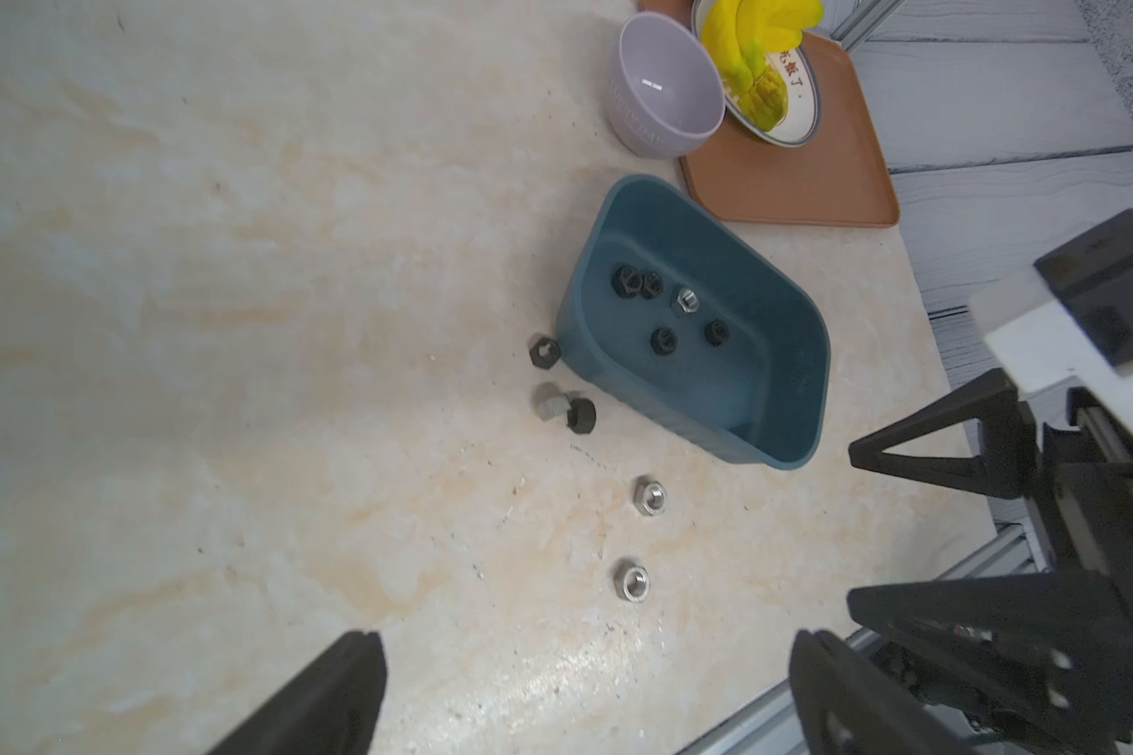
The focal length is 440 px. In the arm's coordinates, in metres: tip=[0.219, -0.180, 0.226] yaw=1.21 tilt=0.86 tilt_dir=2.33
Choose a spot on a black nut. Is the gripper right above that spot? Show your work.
Black nut: at (627, 281)
Where the gripper would land: (420, 563)
Gap right in the picture: about 0.153 m
Gap up in the picture: about 0.214 m
Picture right, in the arm's axes = (cos(yaw), sin(yaw)) = (cos(1.21), sin(1.21)) = (0.353, 0.936)
Picture up, in the arm's axes = (-sin(yaw), cos(yaw)) = (-0.936, 0.353)
Move = gap right * picture right + gap up * picture up = 0.153 * (0.353, 0.936) + 0.214 * (-0.936, 0.353) = (-0.146, 0.219) m
Target = tip + move = (0.219, -0.180) + (-0.146, 0.219) = (0.073, 0.039) m
Length of the move = sqrt((-0.146)^2 + 0.219^2) = 0.263 m
Lined up (within 0.02 m)? 0.263 >= 0.02, so no
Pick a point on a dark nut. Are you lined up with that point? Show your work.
Dark nut: at (715, 331)
Where the gripper would land: (420, 563)
Gap right in the picture: about 0.253 m
Gap up in the picture: about 0.190 m
Picture right, in the arm's axes = (cos(yaw), sin(yaw)) = (cos(1.21), sin(1.21)) = (0.353, 0.936)
Picture up, in the arm's axes = (-sin(yaw), cos(yaw)) = (-0.936, 0.353)
Move = gap right * picture right + gap up * picture up = 0.253 * (0.353, 0.936) + 0.190 * (-0.936, 0.353) = (-0.089, 0.304) m
Target = tip + move = (0.219, -0.180) + (-0.089, 0.304) = (0.130, 0.124) m
Length of the move = sqrt((-0.089)^2 + 0.304^2) = 0.317 m
Lined up (within 0.02 m)? 0.317 >= 0.02, so no
